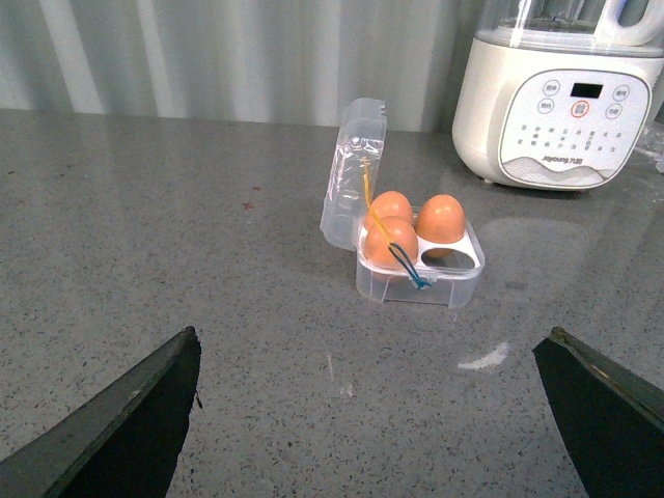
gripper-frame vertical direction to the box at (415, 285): down
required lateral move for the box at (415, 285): right
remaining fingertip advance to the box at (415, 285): 17.7cm
